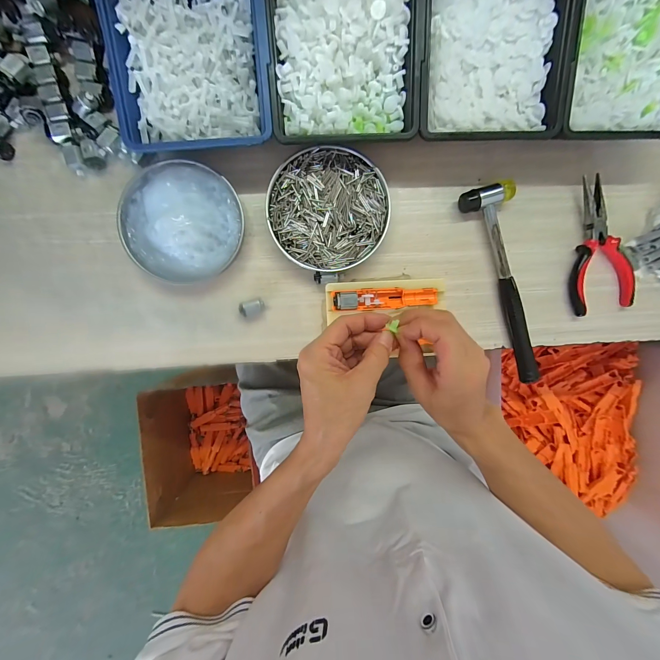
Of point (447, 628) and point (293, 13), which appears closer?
point (447, 628)

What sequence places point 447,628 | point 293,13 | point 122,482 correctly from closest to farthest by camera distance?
point 447,628
point 293,13
point 122,482

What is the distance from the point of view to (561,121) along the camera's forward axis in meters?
0.294

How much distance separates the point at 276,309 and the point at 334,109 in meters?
0.214

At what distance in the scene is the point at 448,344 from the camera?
232mm

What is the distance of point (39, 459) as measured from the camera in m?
1.060

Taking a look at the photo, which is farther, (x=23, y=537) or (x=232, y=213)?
(x=23, y=537)

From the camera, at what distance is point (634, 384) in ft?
1.811

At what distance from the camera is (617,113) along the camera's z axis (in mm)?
299

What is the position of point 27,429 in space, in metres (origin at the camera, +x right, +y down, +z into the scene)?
(-1.078, 0.356, 1.049)

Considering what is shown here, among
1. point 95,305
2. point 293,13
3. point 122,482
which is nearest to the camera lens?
point 293,13

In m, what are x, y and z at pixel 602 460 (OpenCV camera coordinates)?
(0.531, 0.255, 0.573)

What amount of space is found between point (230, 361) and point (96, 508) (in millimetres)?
1222

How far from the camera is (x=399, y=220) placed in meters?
0.347

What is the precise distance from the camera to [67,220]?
0.343 metres

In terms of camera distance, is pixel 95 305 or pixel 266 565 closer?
pixel 266 565

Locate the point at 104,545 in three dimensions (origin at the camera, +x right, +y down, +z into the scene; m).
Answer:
(-0.796, 0.763, 1.039)

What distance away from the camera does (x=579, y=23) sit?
27.8 centimetres

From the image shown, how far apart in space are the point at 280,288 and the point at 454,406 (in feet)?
0.742

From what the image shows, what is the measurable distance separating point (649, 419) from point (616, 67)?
57.9 centimetres

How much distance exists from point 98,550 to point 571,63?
65.91 inches

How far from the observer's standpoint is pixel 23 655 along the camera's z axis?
3.568 feet

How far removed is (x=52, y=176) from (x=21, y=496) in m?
1.298
